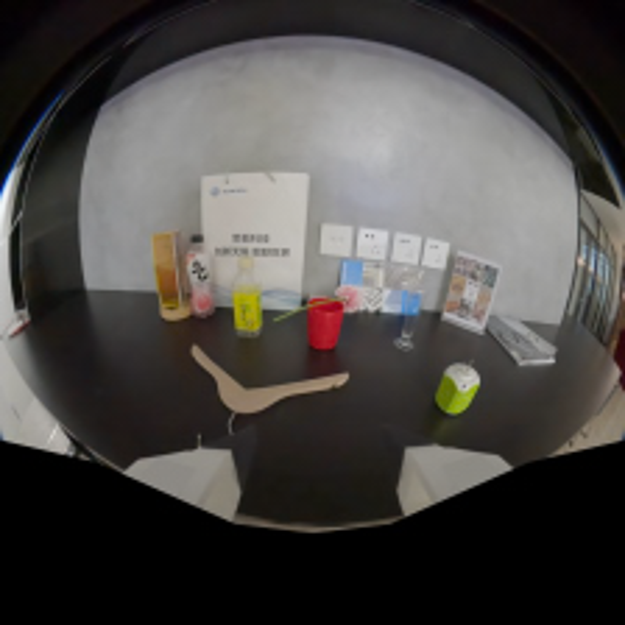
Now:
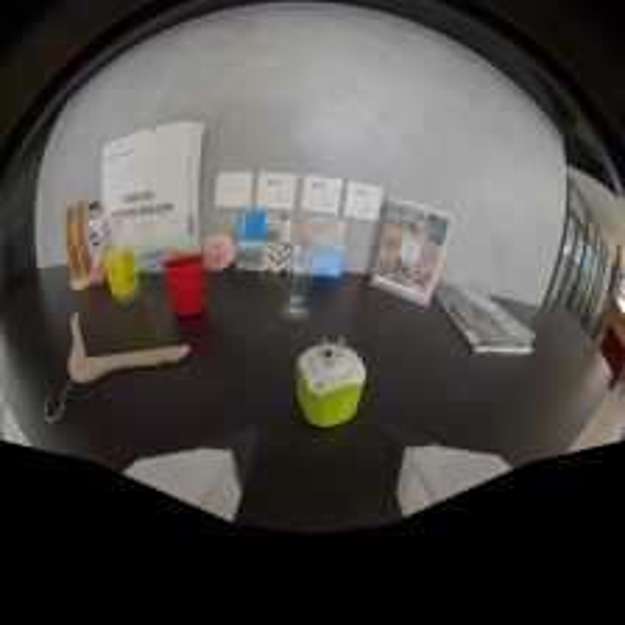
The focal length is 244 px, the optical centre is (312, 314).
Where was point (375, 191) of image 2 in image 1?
[444, 245]
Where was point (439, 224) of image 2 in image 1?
[491, 272]
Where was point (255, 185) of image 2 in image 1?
[355, 238]
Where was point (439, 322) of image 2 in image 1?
[493, 346]
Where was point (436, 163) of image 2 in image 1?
[485, 218]
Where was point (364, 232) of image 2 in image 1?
[434, 278]
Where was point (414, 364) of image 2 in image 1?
[486, 375]
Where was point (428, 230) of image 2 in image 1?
[483, 277]
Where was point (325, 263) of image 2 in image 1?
[408, 304]
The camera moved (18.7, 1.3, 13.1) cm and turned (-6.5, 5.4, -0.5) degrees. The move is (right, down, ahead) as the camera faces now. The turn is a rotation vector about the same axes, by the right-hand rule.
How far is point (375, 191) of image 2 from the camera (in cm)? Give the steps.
Match in image 1: (444, 245)
Lens distortion: too large to triangulate
Depth by eye: about 50.4 cm
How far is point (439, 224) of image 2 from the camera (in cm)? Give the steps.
Match in image 1: (491, 272)
Lens distortion: too large to triangulate
Depth by eye: about 44.6 cm
